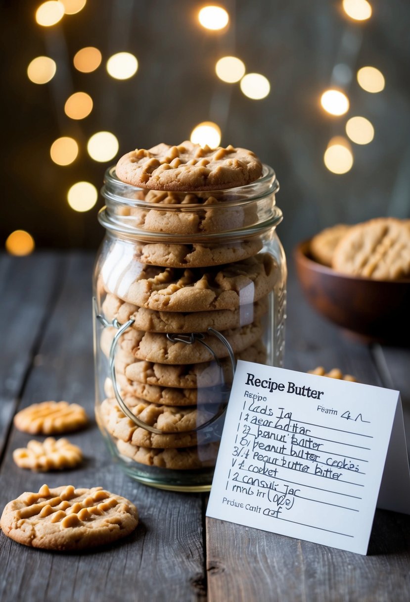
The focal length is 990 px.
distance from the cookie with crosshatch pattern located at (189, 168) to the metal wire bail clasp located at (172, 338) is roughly 3.3 inches
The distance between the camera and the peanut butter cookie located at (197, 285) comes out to 19.2 inches.
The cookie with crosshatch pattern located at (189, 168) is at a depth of 18.9 inches.
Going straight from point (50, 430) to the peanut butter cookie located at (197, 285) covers 6.6 inches.
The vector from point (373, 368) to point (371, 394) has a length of 8.4 inches.
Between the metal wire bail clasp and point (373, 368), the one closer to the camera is the metal wire bail clasp.
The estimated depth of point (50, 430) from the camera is 23.6 inches.
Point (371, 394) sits 19.0 inches from the camera.
